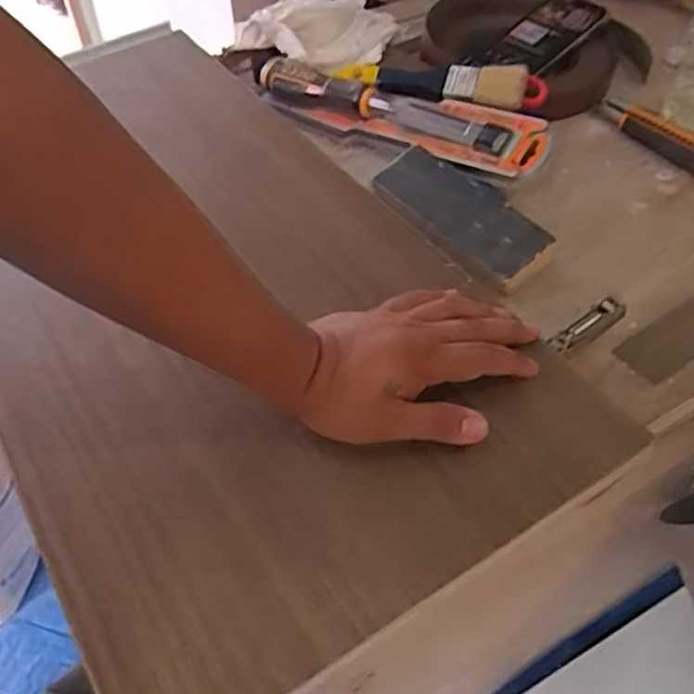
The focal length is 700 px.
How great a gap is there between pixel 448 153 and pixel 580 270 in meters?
0.168

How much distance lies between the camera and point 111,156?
30.9 centimetres

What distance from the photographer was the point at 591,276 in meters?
0.575

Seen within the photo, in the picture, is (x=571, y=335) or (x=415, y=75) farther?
(x=415, y=75)

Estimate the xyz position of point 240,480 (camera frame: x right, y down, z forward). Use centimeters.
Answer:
(-6.6, 8.3, 43.0)

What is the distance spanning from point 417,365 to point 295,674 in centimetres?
18.9

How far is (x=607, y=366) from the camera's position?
512 mm

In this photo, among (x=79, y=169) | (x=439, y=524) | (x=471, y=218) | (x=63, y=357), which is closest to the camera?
(x=79, y=169)

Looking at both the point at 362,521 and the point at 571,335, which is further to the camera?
the point at 571,335

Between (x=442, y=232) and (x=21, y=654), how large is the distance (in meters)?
1.004

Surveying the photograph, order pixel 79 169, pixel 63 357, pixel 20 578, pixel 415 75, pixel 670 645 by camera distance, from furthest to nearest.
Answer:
pixel 20 578, pixel 670 645, pixel 415 75, pixel 63 357, pixel 79 169

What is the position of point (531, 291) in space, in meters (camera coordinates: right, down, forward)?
(0.146, -0.043, 0.557)

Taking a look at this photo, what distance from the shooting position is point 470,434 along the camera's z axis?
424 millimetres

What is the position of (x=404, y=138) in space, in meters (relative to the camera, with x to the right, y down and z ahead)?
(0.055, -0.201, 0.683)

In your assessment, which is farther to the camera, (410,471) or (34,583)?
(34,583)

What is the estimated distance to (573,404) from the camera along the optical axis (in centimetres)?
45.3

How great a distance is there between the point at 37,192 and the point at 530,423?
30.9 cm

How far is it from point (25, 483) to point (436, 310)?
29.0 centimetres

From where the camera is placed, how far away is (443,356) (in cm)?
43.8

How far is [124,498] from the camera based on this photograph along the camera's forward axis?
1.410ft

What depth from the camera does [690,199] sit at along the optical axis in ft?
2.091

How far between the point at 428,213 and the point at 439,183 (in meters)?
0.045

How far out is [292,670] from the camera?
0.352 m
